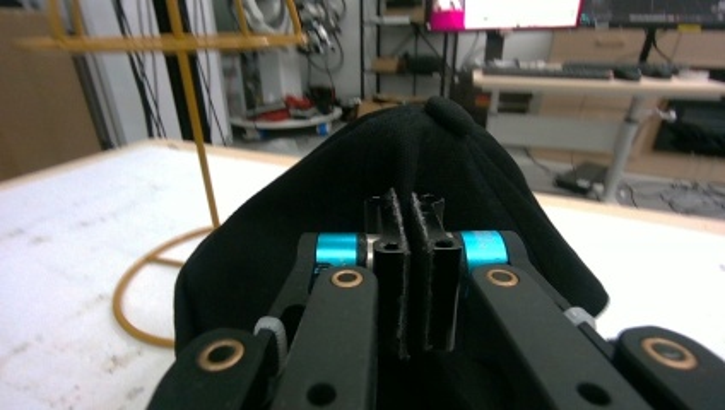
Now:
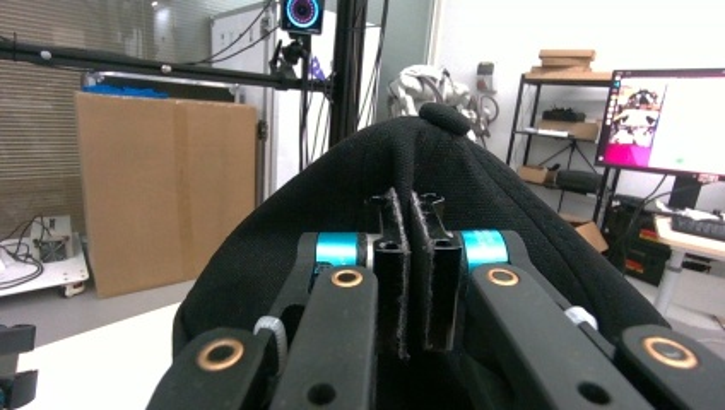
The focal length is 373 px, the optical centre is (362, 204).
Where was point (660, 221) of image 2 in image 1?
[476, 72]
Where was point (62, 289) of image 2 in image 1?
out of view
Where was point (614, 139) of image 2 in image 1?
[436, 5]
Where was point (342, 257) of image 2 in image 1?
moved
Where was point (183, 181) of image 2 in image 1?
out of view
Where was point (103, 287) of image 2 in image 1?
out of view
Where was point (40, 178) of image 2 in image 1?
out of view
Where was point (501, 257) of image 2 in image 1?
on the gripper
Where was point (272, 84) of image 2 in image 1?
out of view
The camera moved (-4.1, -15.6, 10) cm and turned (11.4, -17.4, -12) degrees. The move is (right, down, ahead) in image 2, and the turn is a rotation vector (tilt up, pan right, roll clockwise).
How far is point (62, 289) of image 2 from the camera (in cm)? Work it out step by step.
In image 1: out of view, so can't triangulate
Estimated depth ≈ 181.3 cm
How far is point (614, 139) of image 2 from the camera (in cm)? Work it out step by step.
In image 1: (436, 5)
Lens distortion: small
Without the rotation = (436, 5) rotated by (-11.4, 17.4, 12) degrees = (589, 106)
Disparity in y = 106 - 139 = -33 px
Pixels from centre = 106 - 204 = -98 px
Depth = (focal length * move down - pixels from centre * move ahead) / disparity = (373 * (-15.6) - (-98) * 10) / (-33) = (-5818.8 - (-980)) / (-33) = -4838.8 / (-33) = 146.6 cm
